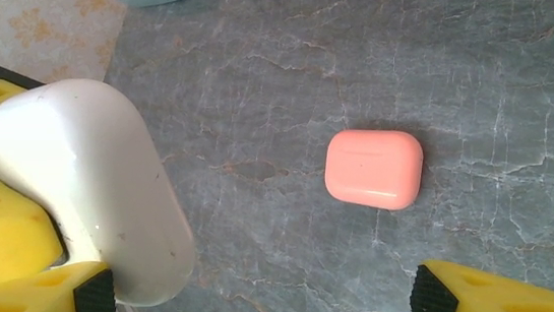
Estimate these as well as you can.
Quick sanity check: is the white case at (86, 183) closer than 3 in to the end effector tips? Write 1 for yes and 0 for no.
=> 1
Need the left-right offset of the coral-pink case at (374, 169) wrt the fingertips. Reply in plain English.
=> Compared with the fingertips, the coral-pink case at (374, 169) sits off to the side by 6.3 cm right.
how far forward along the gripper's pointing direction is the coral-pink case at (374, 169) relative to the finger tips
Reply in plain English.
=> The fingertips would draw even with the coral-pink case at (374, 169) after a forward move of 12.4 cm.
